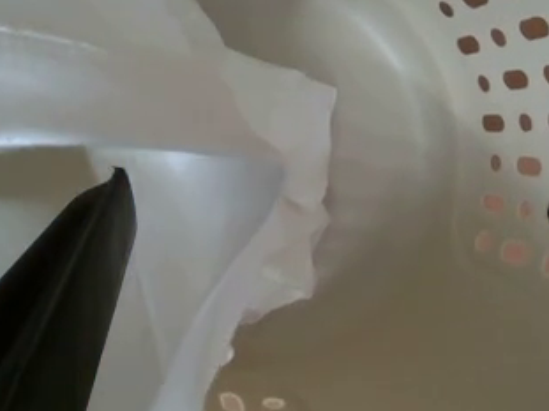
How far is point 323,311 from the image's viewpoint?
436mm

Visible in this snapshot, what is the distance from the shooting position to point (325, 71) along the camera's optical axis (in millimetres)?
447

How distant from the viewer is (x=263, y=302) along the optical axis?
0.410 m

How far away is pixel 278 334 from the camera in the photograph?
423 mm

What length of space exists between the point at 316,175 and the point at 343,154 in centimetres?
3.8

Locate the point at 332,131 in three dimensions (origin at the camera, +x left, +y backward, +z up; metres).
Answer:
(-0.047, -0.453, 0.058)

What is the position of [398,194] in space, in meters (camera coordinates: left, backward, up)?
(-0.103, -0.470, 0.009)

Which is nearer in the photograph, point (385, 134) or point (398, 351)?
point (398, 351)

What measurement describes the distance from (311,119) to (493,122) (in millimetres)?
136

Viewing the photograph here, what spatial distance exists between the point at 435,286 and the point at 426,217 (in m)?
0.066

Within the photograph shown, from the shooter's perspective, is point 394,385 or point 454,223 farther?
point 454,223

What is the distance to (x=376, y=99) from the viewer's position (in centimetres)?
46.3

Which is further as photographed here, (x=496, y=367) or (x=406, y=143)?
(x=406, y=143)

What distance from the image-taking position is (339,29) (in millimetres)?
447

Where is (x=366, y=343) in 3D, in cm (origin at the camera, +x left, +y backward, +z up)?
(-6.6, -40.5, -9.9)

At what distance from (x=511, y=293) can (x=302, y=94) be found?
205 millimetres

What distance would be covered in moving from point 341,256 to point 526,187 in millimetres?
149

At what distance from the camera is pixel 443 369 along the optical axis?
362 millimetres

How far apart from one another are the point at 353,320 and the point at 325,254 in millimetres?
58

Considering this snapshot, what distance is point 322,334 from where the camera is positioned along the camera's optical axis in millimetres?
424

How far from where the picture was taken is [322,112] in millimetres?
435
